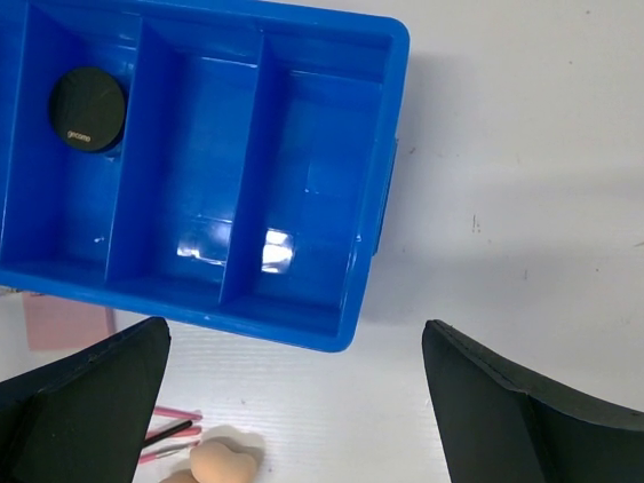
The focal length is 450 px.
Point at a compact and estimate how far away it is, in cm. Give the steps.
Position in the image: (88, 109)
Endpoints: (87, 66), (87, 151)
Span in pixels = 151 - 66 = 85 px
Real span ≈ 6.1 cm
Distance from the camera = focal length · real span / span in pixels = 450 · 6.1 / 85 = 32.3 cm
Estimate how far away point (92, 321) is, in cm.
37.1
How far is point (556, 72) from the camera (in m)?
0.324
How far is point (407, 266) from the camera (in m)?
0.347
